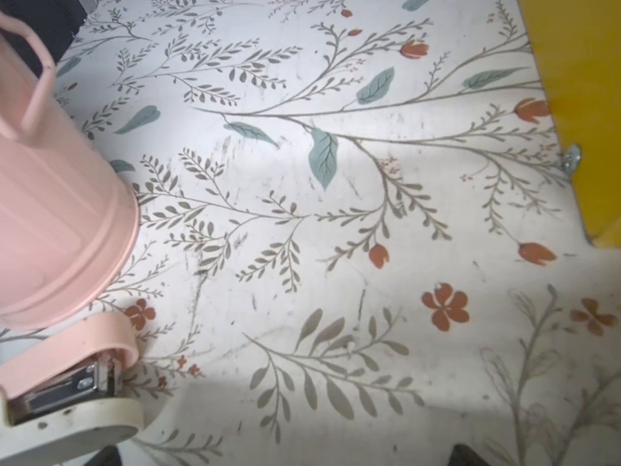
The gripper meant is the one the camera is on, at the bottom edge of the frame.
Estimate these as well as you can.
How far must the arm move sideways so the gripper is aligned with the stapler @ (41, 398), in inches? left: 3.4 inches
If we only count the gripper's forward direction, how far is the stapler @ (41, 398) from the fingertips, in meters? ~0.023 meters
